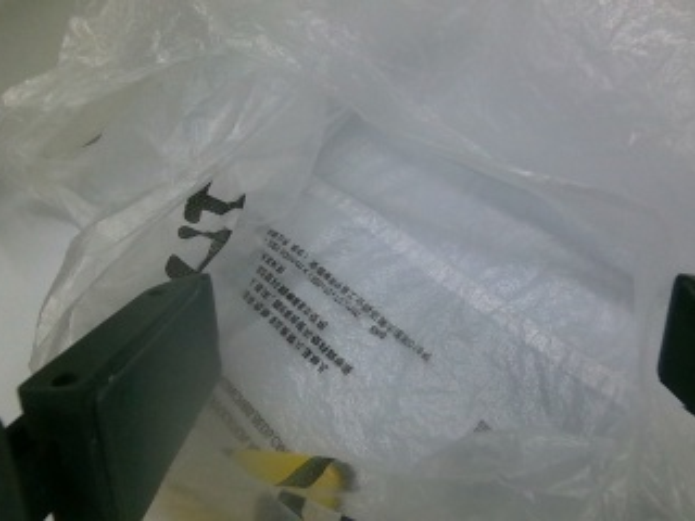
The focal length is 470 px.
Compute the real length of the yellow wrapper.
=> 3 cm
